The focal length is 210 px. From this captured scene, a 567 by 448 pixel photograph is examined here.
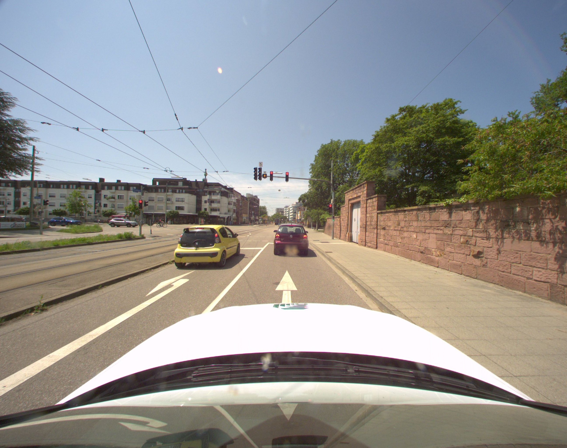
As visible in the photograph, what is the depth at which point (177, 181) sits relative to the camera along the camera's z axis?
7247cm

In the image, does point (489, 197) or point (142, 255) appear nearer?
point (489, 197)

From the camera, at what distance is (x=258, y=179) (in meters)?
18.8

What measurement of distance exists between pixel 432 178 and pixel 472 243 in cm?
1292

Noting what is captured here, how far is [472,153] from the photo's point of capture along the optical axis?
15.2 ft

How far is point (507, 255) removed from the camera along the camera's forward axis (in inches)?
176

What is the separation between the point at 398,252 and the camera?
348 inches

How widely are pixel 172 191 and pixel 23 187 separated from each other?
147 ft

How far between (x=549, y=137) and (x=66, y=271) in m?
12.0

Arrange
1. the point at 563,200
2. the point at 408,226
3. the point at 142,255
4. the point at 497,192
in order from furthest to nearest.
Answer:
the point at 142,255, the point at 408,226, the point at 497,192, the point at 563,200

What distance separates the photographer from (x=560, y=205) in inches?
142

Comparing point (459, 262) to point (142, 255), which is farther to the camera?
point (142, 255)

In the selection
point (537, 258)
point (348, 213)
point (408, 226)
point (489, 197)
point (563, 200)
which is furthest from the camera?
point (348, 213)

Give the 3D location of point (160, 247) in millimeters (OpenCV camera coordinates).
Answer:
(-7130, 1375, 11915)

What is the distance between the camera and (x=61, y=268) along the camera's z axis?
21.4 feet

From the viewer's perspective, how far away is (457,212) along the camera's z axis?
5.79 m

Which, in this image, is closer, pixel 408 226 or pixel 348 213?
pixel 408 226

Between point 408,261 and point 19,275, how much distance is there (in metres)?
11.6

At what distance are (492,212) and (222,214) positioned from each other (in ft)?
249

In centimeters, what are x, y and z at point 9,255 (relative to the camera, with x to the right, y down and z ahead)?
(-1100, 126, 839)

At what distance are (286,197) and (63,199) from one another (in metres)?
69.9

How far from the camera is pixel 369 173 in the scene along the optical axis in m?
18.4

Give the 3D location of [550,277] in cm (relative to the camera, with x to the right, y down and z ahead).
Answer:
(463, 96, 374)
